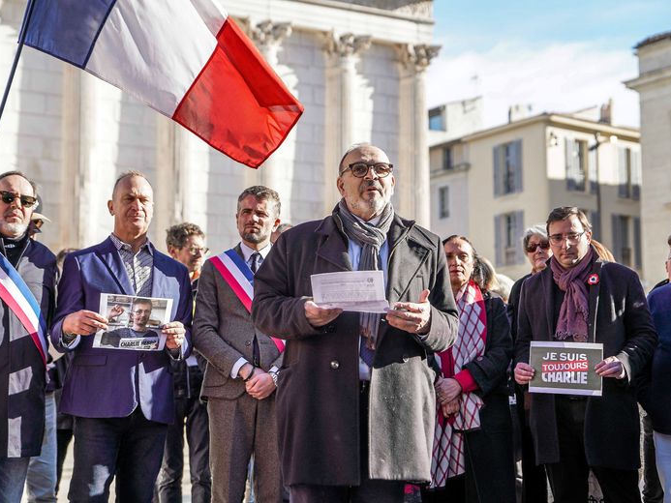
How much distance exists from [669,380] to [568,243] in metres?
1.12

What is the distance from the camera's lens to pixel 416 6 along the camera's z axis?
27797mm

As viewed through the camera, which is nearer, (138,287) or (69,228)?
(138,287)

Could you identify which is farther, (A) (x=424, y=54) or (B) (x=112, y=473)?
(A) (x=424, y=54)

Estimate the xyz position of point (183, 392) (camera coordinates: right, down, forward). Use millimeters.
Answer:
(-1130, 1048, 8578)

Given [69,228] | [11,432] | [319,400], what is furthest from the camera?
[69,228]

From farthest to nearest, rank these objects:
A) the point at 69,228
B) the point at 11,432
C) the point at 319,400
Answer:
the point at 69,228 > the point at 11,432 > the point at 319,400

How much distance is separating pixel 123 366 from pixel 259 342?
36.8 inches

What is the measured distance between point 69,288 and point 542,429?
2949 millimetres

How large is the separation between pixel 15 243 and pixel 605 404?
11.9 feet

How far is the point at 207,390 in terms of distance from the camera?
7084 mm

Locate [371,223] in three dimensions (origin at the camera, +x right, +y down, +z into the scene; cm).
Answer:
(18, -13, 565)

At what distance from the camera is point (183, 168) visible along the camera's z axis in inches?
954

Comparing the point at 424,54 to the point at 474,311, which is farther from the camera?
the point at 424,54

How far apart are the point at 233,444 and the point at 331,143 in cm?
1948

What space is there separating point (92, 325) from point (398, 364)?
5.94ft

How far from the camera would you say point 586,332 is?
7.06 meters

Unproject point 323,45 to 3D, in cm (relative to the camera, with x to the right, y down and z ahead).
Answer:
(-27, -473, 2656)

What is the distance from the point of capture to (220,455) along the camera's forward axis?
22.7 feet

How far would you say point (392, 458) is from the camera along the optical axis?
5.36 metres

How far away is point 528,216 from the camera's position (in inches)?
1715

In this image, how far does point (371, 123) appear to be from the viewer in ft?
87.9

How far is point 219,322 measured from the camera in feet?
23.6
